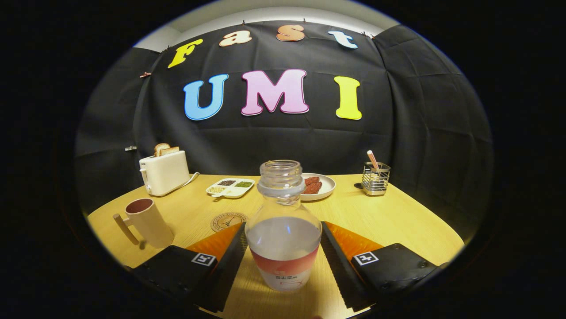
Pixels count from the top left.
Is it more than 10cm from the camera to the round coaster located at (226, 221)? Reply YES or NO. YES
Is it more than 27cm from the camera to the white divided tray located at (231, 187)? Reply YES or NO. YES
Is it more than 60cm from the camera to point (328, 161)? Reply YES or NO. YES
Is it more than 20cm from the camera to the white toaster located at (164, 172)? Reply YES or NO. YES
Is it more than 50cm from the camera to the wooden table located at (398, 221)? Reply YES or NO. NO
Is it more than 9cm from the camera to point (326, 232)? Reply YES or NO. YES
